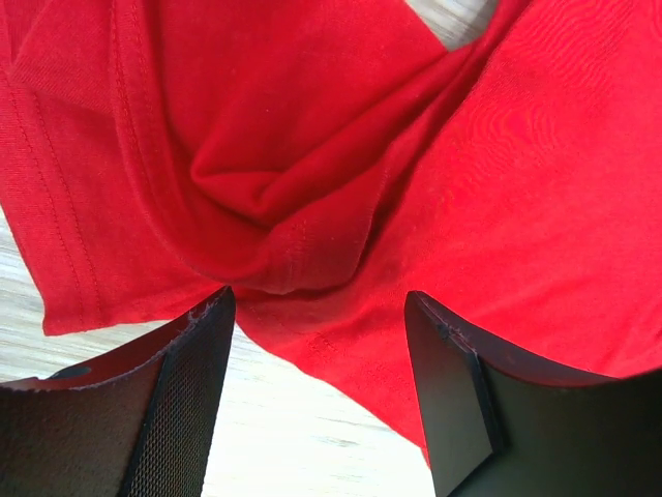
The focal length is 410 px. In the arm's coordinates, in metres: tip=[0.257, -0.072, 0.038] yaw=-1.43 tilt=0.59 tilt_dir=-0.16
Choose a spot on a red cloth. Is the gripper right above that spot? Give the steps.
Red cloth: pixel (297, 152)
Spot straight below the gripper: (322, 300)
Error right in the picture ≈ -0.006 m
Error up in the picture ≈ 0.051 m
Picture right, in the arm's axes = (cos(yaw), sin(yaw)) = (cos(-1.43), sin(-1.43)) = (0.140, -0.990)
Picture up, in the arm's axes = (-sin(yaw), cos(yaw)) = (0.990, 0.140)
Move = error right × picture right + error up × picture up = -0.006 × (0.140, -0.990) + 0.051 × (0.990, 0.140) = (0.050, 0.013) m
New position = tip + move = (0.257, -0.072) + (0.050, 0.013) = (0.307, -0.059) m
Distance to move = √(0.050² + 0.013²) = 0.052 m
Lined up (within 0.02 m)? 0.052 ≥ 0.02, so no
